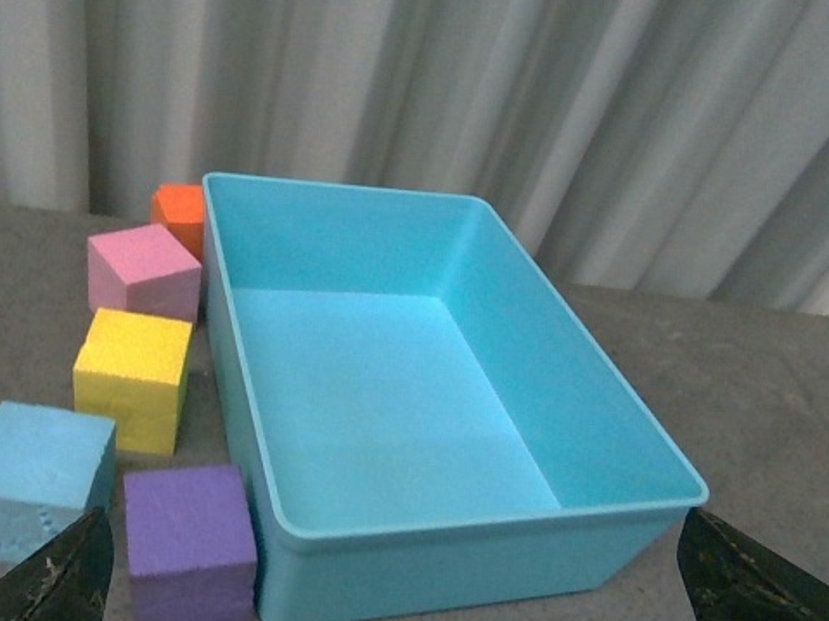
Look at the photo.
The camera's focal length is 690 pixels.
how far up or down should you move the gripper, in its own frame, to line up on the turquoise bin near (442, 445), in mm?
It's 223 millimeters down.
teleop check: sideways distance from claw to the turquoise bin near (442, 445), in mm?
Should be 74 millimeters right.
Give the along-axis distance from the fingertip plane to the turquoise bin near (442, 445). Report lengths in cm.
Approximately 32.5 centimeters.
